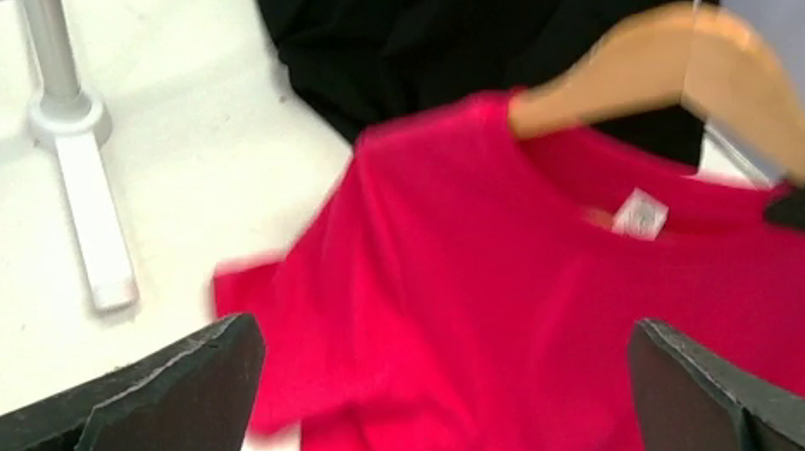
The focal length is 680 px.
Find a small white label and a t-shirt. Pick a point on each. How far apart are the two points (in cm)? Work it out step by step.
Small white label: at (642, 217), depth ≈ 39.8 cm
T-shirt: at (450, 312), depth ≈ 48.3 cm
Offset in the image plane ≈ 13.1 cm
Depth offset = 48.3 - 39.8 = 8.5 cm
Total distance = √(offset in the image plane² + depth offset²) = √(13.1² + 8.5²) = 15.6 cm
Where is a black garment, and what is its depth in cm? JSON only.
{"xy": [404, 6], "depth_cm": 59.2}
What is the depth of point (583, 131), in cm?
38.5
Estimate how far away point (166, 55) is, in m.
0.632
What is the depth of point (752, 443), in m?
0.085
